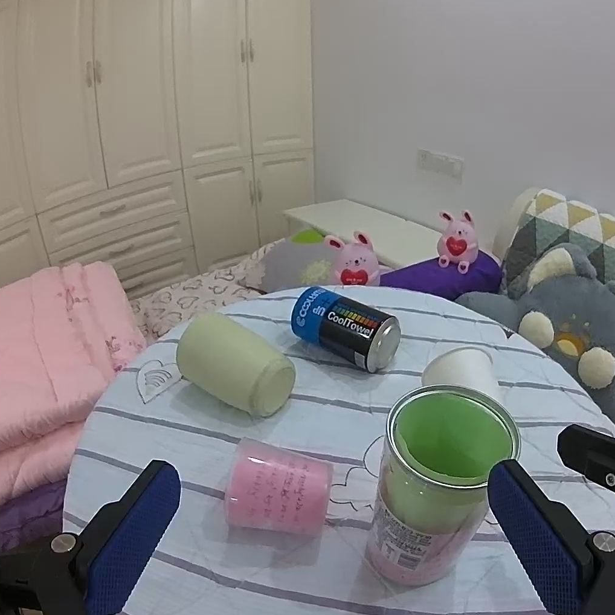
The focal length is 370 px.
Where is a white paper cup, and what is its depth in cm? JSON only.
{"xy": [468, 365], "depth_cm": 30.5}
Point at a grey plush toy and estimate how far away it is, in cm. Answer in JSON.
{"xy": [599, 330], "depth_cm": 67.7}
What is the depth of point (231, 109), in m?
1.556
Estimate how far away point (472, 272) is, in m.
0.929
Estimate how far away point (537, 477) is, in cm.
27.9
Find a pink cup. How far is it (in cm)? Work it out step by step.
Pixel: (277, 488)
Edge pixels: (229, 479), (328, 501)
Apparent size = sqrt((328 - 229)^2 + (501 - 479)^2) = 101 px
Physical size ≈ 6.6 cm
Distance from the camera = focal length * physical size / apparent size = 370 * 6.6 / 101 = 24.2 cm
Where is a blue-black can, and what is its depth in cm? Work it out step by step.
Pixel: (357, 333)
Edge pixels: (334, 352), (357, 301)
Apparent size = sqrt((357 - 334)^2 + (352 - 301)^2) = 56 px
Physical size ≈ 5.9 cm
Distance from the camera = focal length * physical size / apparent size = 370 * 5.9 / 56 = 39.0 cm
